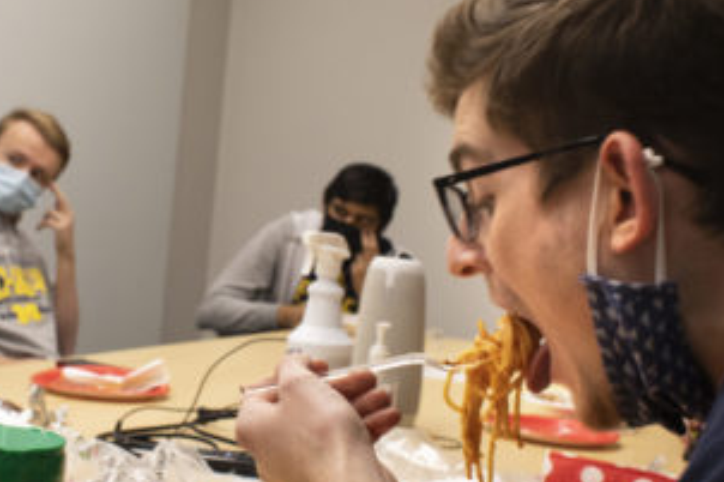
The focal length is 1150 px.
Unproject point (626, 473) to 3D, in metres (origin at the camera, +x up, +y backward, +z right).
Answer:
(-0.31, -1.61, 0.35)

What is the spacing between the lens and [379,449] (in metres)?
1.82

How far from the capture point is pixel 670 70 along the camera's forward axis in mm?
934

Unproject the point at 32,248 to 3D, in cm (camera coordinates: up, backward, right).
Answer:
(-2, -349, -103)

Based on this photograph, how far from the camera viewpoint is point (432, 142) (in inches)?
226

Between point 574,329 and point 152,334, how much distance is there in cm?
478

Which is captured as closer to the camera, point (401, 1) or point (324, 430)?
point (324, 430)

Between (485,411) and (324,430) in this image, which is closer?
(324,430)

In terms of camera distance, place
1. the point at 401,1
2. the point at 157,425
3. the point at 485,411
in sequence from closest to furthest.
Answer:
1. the point at 485,411
2. the point at 157,425
3. the point at 401,1

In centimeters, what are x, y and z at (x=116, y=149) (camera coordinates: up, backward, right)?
(42, -515, -112)

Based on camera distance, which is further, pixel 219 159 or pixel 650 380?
pixel 219 159

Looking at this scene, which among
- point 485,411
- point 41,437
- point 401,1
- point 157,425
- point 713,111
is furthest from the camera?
point 401,1

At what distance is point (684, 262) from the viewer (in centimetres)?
95

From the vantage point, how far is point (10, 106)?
171 inches

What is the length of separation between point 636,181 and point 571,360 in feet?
0.70

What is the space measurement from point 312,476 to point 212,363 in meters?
1.77

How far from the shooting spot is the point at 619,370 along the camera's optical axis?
3.31ft

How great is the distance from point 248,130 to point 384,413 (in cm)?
517

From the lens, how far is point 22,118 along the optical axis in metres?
3.37

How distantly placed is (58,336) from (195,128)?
2.38 m

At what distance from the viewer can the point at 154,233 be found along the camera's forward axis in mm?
5530

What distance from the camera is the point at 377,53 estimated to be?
5.87 metres

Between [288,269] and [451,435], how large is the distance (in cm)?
226
